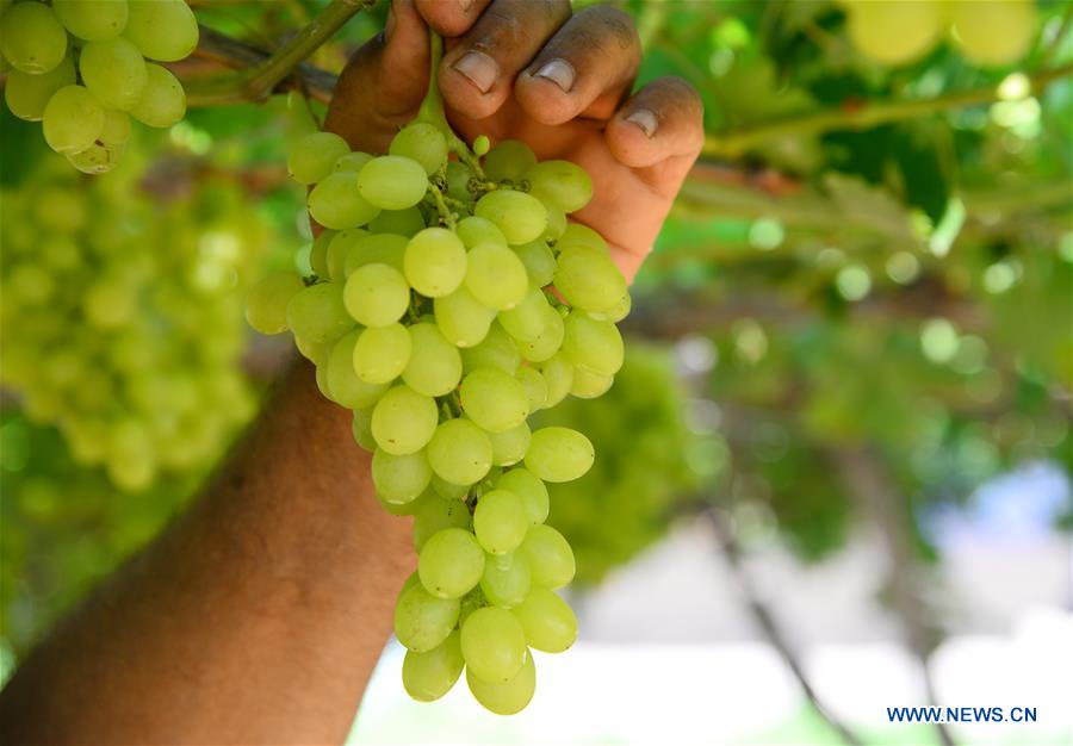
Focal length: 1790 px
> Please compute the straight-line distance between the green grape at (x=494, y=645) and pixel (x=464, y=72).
196 millimetres
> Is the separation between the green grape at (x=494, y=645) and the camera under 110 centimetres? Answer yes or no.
yes
